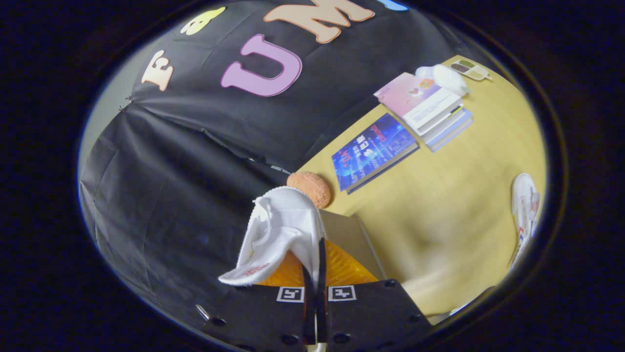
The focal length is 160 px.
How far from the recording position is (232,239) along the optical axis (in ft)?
1.917

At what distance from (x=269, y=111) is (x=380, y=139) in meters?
0.516

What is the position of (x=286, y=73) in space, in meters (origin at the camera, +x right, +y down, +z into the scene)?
(-0.115, -0.493, 0.486)

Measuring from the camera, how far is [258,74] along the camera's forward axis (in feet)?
1.546

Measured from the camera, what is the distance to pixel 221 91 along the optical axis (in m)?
0.502

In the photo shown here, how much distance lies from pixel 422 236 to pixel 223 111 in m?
0.909

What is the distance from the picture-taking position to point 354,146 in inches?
19.76

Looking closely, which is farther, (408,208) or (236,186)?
(236,186)

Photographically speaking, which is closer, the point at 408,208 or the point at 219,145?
the point at 408,208

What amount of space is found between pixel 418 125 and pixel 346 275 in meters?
0.347

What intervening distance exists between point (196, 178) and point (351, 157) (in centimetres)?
68.0

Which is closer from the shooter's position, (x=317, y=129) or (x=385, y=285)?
(x=385, y=285)

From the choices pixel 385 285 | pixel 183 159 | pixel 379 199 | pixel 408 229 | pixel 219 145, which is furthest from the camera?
pixel 219 145

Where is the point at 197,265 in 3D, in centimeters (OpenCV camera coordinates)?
(-46.6, 37.5, 41.2)

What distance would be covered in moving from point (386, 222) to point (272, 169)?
0.707 m

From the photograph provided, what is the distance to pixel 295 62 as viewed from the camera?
43.8 cm

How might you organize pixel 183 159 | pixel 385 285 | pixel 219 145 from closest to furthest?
1. pixel 385 285
2. pixel 183 159
3. pixel 219 145

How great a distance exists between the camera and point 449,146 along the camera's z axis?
0.283 m

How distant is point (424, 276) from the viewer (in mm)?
216

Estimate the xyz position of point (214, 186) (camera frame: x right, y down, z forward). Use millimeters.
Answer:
(-479, 22, 649)

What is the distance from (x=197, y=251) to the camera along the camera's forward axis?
1.473 ft

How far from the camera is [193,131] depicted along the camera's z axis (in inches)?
24.52

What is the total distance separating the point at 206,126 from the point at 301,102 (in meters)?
0.511
